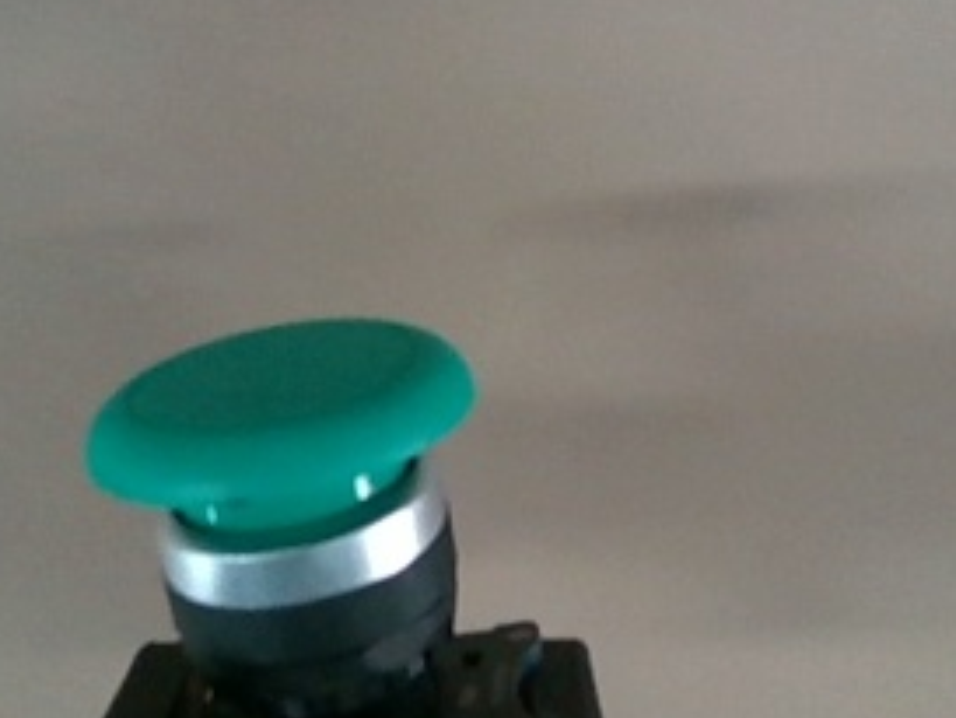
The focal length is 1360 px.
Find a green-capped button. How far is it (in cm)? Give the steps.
Position in the image: (278, 432)
Endpoints: (96, 480), (469, 387)
Size in the image = √((469 - 96)² + (480 - 387)²) = 384 px
Physical size ≈ 3.6 cm
Distance = focal length × physical size / size in the image = 1360 × 3.6 / 384 = 12.8 cm
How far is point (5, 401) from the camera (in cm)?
22.4
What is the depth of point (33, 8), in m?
0.20
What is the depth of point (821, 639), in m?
0.22
